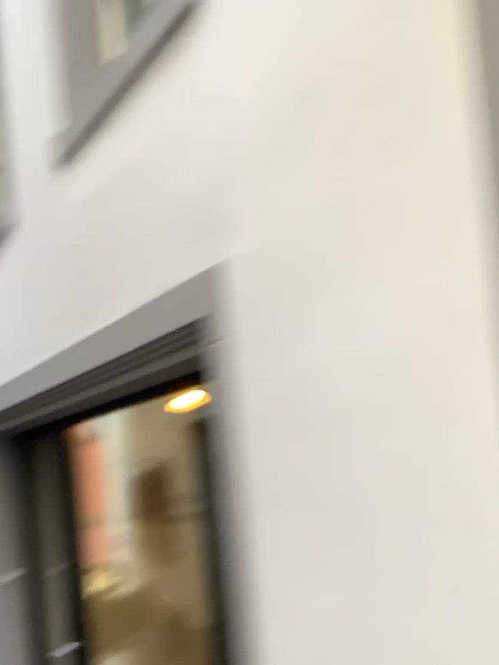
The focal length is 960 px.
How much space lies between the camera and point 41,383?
443 cm

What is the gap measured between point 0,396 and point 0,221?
0.87 m

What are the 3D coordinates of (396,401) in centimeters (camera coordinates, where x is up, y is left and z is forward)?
(-15, -32, 211)

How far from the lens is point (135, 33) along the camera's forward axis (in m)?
3.53

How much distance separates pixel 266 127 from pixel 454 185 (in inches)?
29.8

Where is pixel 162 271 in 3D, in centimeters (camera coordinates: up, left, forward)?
(20, 28, 316)

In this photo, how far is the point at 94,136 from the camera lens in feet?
12.2

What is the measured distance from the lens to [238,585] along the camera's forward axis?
2.71 meters

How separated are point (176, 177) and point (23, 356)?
182 centimetres

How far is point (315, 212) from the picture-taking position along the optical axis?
7.80 ft

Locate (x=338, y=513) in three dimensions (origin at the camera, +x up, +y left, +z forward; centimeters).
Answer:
(-44, -21, 231)

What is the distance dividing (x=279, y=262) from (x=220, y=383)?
0.45 m

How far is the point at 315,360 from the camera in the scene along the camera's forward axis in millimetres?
2386

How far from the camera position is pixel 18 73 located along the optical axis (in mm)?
4553

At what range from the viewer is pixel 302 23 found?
2.41 meters

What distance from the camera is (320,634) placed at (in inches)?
93.8
